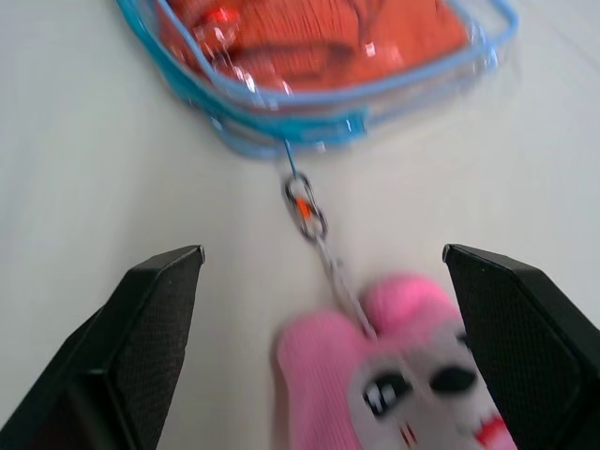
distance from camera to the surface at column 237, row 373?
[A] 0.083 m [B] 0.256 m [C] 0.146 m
C
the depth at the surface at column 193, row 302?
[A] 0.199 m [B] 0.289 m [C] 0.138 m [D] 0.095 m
D
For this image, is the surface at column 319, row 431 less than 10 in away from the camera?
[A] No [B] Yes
B
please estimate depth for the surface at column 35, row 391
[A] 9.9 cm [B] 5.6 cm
B
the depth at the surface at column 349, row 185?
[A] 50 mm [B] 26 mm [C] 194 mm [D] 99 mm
C
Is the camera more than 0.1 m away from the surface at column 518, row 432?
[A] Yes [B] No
B
